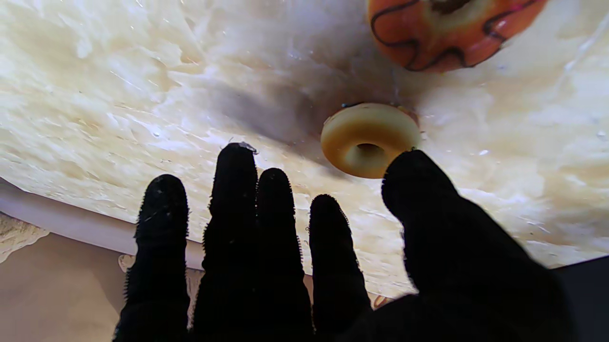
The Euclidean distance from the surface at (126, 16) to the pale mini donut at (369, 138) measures 12.9 cm.
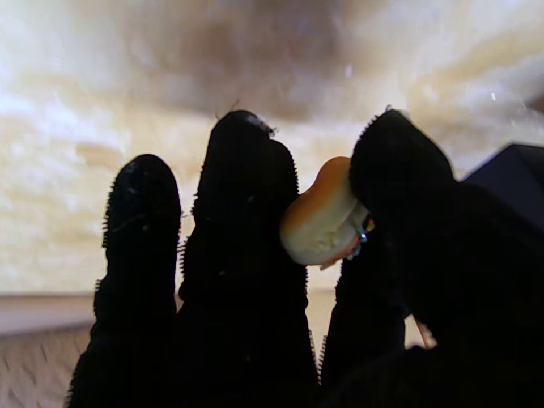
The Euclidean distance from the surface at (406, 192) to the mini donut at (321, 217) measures 3.1 cm.
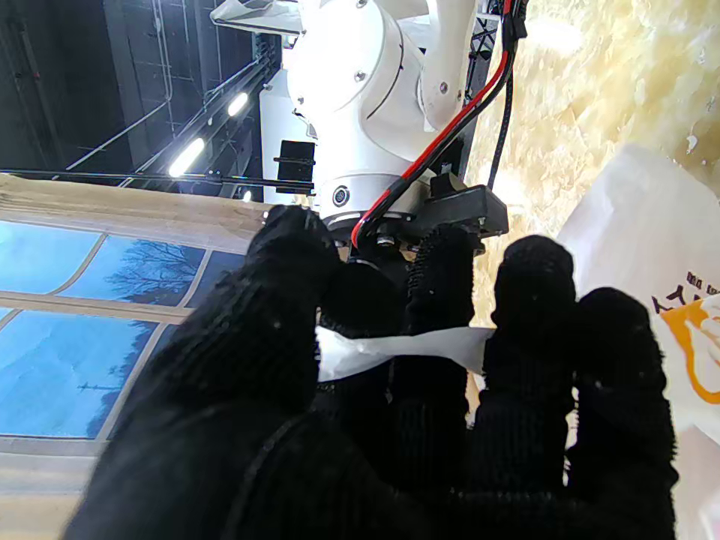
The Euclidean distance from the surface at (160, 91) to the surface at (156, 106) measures 16.1 cm.
